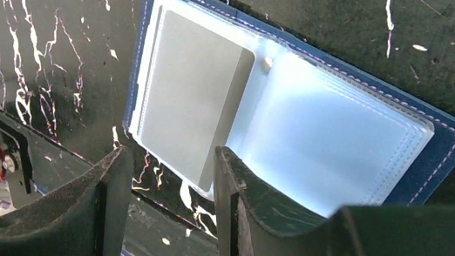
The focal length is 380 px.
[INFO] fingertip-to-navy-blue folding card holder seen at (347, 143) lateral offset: 6.9 cm right.
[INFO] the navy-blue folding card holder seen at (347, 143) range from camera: 14.5 cm.
